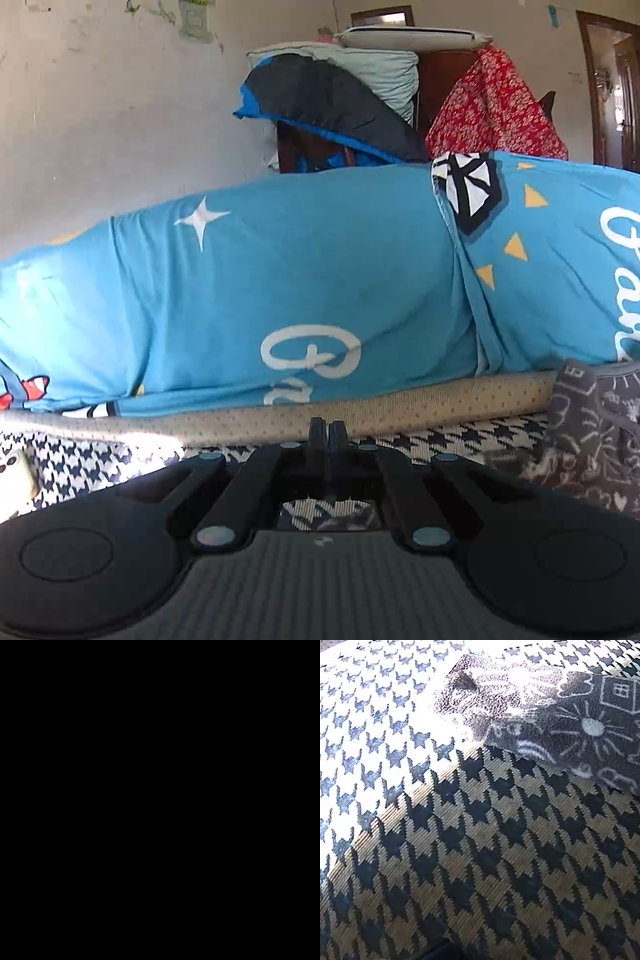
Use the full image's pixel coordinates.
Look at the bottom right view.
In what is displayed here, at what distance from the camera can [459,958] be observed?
5.62 inches

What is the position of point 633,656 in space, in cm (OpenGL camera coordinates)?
(13.5, 14.3, -28.7)

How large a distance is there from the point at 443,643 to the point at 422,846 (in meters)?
0.225

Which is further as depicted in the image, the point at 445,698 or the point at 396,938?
the point at 445,698

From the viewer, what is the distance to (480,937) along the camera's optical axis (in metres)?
0.148

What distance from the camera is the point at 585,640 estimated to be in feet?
1.016

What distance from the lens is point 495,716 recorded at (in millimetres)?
227

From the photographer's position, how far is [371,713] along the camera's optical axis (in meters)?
0.256

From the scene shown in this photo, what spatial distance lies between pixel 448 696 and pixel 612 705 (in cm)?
11.4

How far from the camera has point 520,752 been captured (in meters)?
0.210

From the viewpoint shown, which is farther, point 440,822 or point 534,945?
point 440,822

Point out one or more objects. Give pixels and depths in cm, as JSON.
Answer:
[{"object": "sofa seat", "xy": [514, 866], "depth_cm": 16.8}]

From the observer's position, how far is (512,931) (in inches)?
5.82

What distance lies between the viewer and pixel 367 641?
13.39 inches

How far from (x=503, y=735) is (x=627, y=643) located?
204 millimetres

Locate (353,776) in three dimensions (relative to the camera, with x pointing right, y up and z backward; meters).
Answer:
(-0.084, 0.017, -0.217)

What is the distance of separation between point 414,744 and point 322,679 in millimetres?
162

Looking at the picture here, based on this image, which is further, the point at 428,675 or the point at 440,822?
the point at 428,675
